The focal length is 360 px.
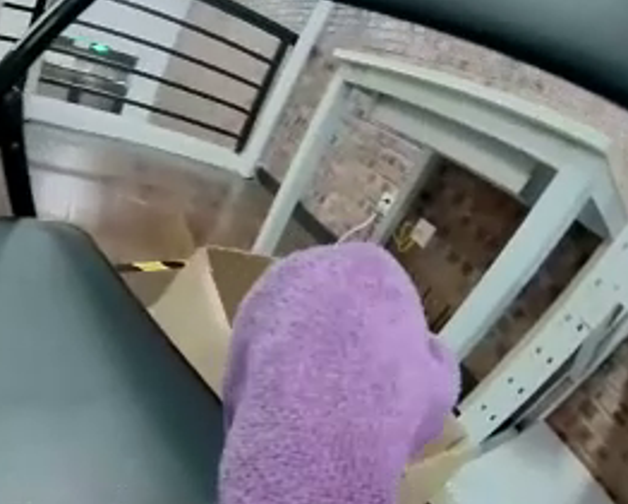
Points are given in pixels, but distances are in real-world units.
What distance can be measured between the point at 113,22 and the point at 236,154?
1.142 metres

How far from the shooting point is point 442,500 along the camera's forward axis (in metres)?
0.479

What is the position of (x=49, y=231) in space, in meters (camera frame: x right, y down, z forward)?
(-0.210, -0.024, 0.253)

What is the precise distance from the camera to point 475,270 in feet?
3.950

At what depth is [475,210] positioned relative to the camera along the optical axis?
4.117ft

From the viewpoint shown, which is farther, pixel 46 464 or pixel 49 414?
pixel 49 414

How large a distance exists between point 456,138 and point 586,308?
18.77 inches

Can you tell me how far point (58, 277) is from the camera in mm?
212

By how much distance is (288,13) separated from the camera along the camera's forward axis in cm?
269.1

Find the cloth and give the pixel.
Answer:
(315,483)

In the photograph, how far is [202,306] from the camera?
49.1cm

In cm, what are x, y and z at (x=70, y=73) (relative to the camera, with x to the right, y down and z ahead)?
(-144.0, -114.0, 190.1)

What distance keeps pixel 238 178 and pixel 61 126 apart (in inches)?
43.82

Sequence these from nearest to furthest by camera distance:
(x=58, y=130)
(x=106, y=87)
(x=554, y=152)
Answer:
(x=554, y=152)
(x=58, y=130)
(x=106, y=87)

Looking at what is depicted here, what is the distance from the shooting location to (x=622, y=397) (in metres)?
0.756

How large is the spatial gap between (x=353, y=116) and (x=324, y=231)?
2.044 ft

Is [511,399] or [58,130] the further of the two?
[58,130]

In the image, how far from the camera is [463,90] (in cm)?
66.7
